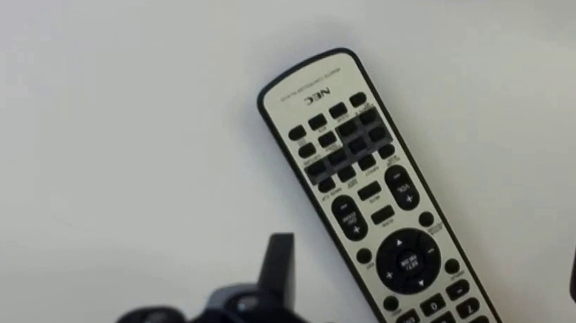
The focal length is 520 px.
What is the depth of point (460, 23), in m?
0.25
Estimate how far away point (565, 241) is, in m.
0.27
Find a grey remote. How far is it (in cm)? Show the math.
Pixel: (323, 112)
Opposite edges: (339, 249), (433, 197)
Apparent size = √((433 − 339)² + (249 − 197)²) = 107 px
Actual size ≈ 5.1 cm
Distance from the camera = focal length × actual size / apparent size = 520 × 5.1 / 107 = 24.8 cm
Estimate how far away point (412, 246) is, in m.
0.24
